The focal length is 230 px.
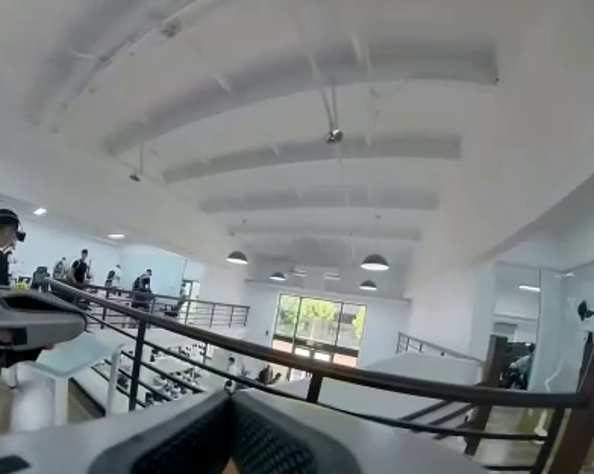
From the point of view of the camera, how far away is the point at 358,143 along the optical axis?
11.476 ft

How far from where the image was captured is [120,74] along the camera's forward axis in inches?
77.22

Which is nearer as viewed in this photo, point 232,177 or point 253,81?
point 253,81

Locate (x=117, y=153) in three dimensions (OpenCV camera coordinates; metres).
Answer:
(-3.028, -1.619, 3.184)

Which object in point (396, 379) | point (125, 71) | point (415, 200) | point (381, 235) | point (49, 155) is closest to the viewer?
point (396, 379)

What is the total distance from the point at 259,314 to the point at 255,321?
0.869 feet

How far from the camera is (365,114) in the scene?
2897 millimetres

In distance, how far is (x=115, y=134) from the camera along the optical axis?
115.07 inches

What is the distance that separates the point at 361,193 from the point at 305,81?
2.794 metres

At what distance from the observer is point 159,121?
2.855m

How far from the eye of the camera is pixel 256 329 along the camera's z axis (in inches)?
247.88

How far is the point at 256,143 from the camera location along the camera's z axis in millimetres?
3608

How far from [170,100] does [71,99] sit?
128.6cm

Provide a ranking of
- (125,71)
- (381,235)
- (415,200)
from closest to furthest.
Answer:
1. (125,71)
2. (415,200)
3. (381,235)

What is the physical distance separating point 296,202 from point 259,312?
3413 mm

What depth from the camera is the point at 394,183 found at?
4.269 m

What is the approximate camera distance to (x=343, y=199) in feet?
16.166

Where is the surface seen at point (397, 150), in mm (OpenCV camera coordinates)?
(1493, -1265, 3353)

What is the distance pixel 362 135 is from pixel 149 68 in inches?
112.98

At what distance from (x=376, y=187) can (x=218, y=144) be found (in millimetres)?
2941

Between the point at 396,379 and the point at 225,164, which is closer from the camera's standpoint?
the point at 396,379

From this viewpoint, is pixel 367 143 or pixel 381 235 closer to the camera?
pixel 367 143

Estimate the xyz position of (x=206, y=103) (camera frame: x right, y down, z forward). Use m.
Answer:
(-1.052, -1.749, 2.623)
